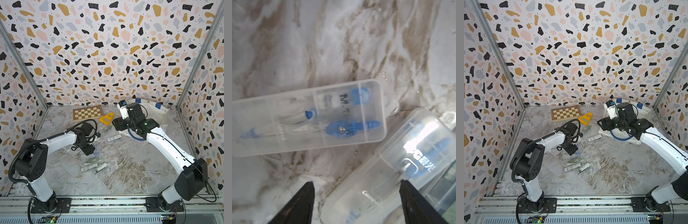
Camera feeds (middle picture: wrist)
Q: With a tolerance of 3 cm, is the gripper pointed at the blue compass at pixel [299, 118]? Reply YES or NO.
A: NO
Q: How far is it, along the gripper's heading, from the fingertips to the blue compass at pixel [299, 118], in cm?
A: 3 cm
